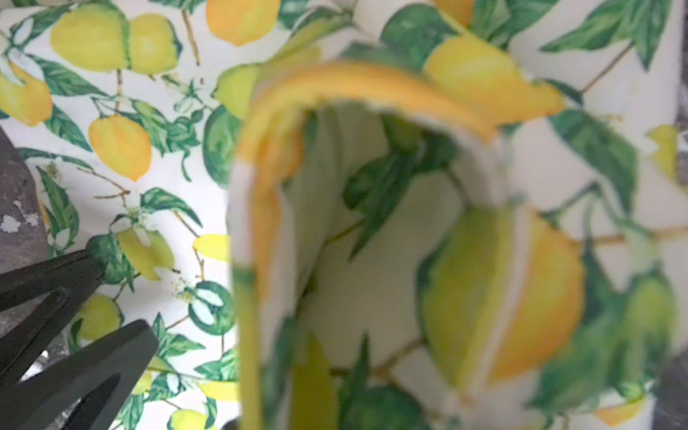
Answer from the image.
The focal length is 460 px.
### Quick one: how much further out is pixel [159, 138] than pixel [515, 38]? Roughly is fine.
3 cm

### Give the depth of pixel [103, 182] relative to the camera. Roughly is fine.
15 cm

### Estimate how far from the lens pixel [585, 58] is. Roughly is fine.
11 cm

### How far away from the viewer does pixel [657, 61] sit? Roughly is fine.
11 cm

### Of pixel [640, 65] and pixel [33, 281], which sits deeper in the scene?
pixel [33, 281]

### I'd like to know the distance between pixel [640, 65] and pixel [33, 281]. Roughly is fine.
18 cm

